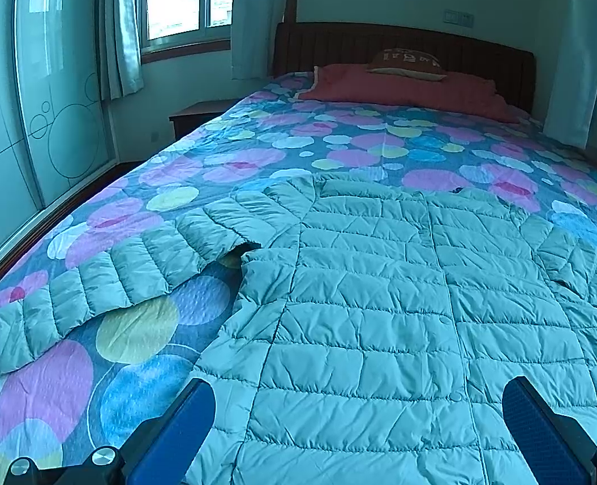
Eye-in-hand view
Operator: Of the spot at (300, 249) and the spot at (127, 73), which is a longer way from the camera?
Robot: the spot at (127, 73)
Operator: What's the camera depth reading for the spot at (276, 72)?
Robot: ~1.85 m
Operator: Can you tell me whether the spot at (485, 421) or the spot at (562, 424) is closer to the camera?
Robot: the spot at (562, 424)
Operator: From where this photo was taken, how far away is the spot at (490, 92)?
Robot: ~1.43 m
